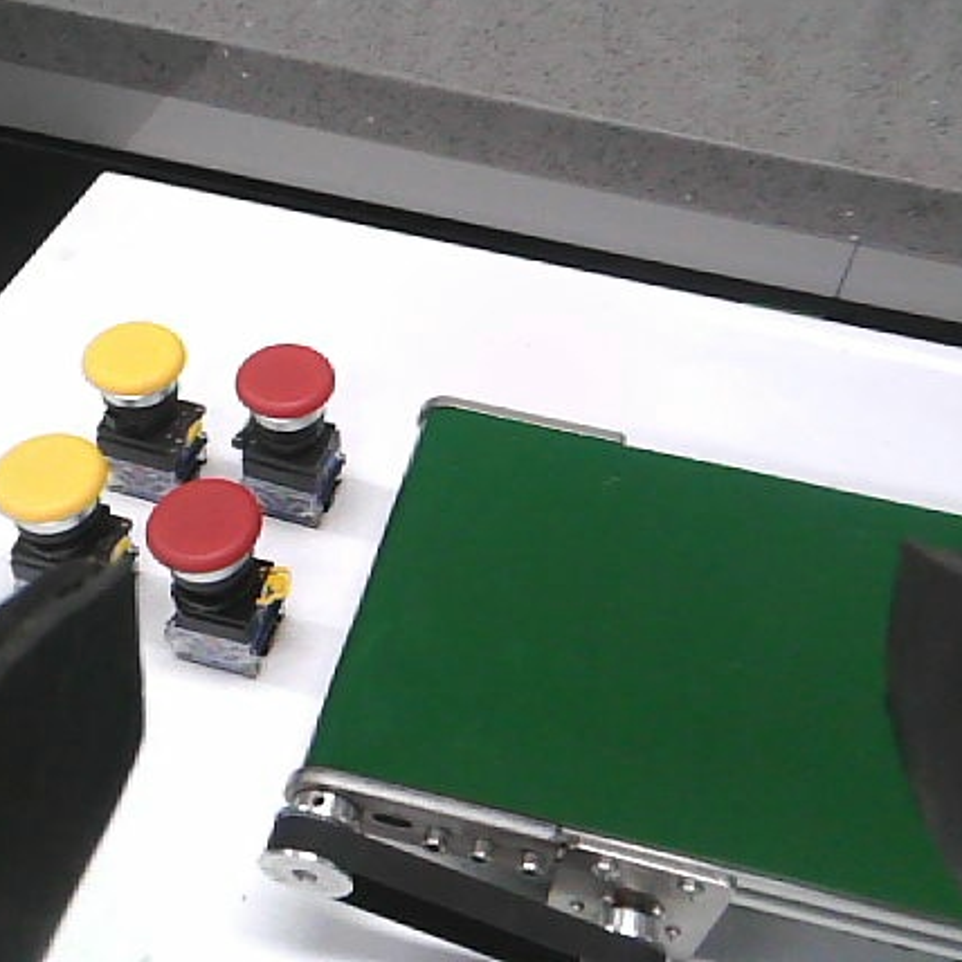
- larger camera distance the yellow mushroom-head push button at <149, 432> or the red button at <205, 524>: the yellow mushroom-head push button
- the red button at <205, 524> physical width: 4 cm
